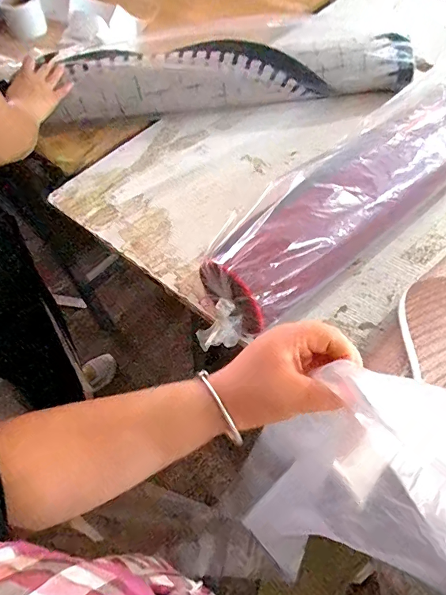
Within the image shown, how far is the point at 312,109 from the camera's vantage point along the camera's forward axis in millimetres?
914

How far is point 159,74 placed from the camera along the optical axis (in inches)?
33.80

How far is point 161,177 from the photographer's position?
83.3 cm

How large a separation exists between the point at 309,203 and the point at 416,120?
0.27 meters

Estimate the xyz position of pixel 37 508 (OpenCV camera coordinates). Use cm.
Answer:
(-13.4, 15.2, 30.6)

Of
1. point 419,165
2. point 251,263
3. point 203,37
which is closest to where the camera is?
point 251,263

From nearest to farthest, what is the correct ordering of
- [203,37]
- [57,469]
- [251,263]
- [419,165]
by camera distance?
1. [57,469]
2. [251,263]
3. [419,165]
4. [203,37]

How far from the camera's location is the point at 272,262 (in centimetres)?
55.9

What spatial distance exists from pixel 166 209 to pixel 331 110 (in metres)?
0.43

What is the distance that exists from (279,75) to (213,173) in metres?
0.27

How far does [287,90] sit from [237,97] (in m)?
0.11

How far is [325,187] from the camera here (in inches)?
23.86

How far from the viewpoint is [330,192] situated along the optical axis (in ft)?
1.99

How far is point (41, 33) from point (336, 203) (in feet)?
3.92

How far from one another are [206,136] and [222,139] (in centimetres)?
3.3

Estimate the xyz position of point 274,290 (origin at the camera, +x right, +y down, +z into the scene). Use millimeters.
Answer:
(68, -9, 560)

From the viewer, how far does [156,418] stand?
320 millimetres

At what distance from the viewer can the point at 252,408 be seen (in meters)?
0.31

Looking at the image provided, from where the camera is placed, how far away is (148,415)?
31.7 centimetres

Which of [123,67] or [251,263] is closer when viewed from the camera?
[251,263]

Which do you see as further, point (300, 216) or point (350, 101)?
point (350, 101)

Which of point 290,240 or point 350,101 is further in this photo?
point 350,101

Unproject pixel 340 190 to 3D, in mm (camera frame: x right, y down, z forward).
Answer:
(168, -154, 611)
